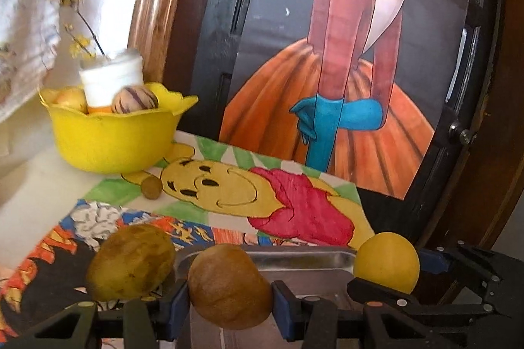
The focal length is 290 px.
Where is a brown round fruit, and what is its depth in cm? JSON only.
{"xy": [228, 291], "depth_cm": 12.4}
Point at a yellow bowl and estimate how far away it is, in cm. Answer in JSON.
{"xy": [103, 143], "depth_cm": 29.5}
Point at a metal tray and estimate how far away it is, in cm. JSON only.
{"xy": [310, 270], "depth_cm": 26.8}
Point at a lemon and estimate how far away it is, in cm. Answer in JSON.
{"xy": [387, 260], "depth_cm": 18.8}
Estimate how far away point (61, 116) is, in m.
0.275
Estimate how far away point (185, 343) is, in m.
0.177
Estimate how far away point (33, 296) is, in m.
0.177
